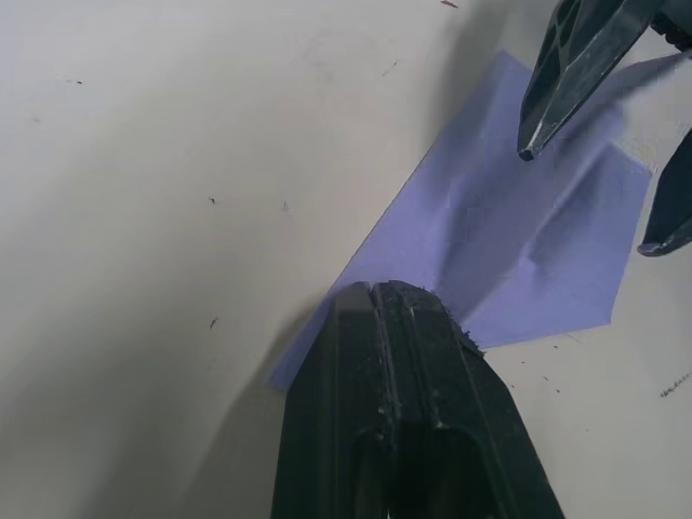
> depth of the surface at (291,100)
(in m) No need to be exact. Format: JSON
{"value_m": 0.12}
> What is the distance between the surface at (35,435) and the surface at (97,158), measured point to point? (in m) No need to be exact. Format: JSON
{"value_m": 0.06}
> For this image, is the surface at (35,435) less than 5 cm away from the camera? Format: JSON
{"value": false}
